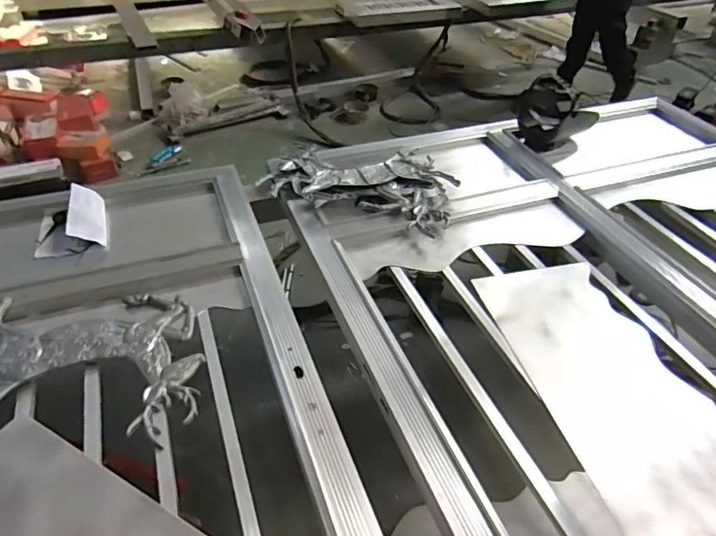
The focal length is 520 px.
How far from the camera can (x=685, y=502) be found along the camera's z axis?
94.8 cm

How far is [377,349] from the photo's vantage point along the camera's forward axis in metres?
1.156

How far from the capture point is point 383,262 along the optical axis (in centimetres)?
137.8

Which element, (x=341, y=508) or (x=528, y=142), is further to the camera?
(x=528, y=142)

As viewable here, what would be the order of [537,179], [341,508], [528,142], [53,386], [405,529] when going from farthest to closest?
[528,142] > [537,179] > [405,529] > [53,386] > [341,508]

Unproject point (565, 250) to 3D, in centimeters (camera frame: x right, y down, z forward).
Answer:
(58.9, -5.1, 146.9)

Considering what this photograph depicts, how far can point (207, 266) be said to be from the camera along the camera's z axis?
1343mm

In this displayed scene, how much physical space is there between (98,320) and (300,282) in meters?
1.039

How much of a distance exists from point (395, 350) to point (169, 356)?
49.9 cm

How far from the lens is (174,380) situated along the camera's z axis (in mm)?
1092

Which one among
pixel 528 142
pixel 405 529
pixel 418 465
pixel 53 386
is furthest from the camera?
pixel 528 142

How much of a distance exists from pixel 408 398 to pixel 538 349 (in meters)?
0.385

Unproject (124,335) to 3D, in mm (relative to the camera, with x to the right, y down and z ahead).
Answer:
(-529, 153, 1173)

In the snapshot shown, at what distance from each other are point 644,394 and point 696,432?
0.121 m

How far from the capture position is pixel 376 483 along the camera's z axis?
1.654m

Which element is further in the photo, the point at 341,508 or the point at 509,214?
the point at 509,214

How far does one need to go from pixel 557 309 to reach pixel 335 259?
582mm

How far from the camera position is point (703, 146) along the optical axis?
1915 millimetres

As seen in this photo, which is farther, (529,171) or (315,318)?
(315,318)

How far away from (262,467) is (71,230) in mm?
930

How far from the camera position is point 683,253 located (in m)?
1.459

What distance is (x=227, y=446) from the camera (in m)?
1.004

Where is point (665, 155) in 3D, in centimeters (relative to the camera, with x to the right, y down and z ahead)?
(111.2, -40.6, 187.1)
